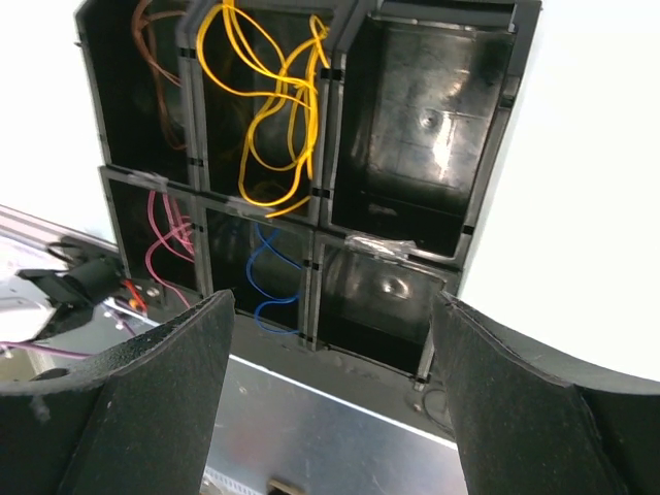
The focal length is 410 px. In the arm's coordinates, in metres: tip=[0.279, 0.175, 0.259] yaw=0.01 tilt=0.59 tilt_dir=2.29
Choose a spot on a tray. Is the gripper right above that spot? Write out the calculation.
Tray: pixel (413, 156)
Going straight down, the gripper lands at: (446, 157)
Error right in the image ≈ -0.029 m
Error up in the image ≈ -0.002 m
Image right, in the arm's axes = (cos(yaw), sin(yaw)) = (cos(0.01), sin(0.01)) = (1.000, 0.010)
Image up, in the arm's axes = (-sin(yaw), cos(yaw)) = (-0.010, 1.000)
Move = error right · image right + error up · image up = -0.029 · (1.000, 0.010) + (-0.002) · (-0.010, 1.000) = (-0.029, -0.002) m
Target = tip + move = (0.279, 0.175) + (-0.029, -0.002) = (0.250, 0.173) m
Length of the move = √((-0.029)² + (-0.002)²) = 0.029 m
Lined up (within 0.02 m)? 0.029 ≥ 0.02, so no
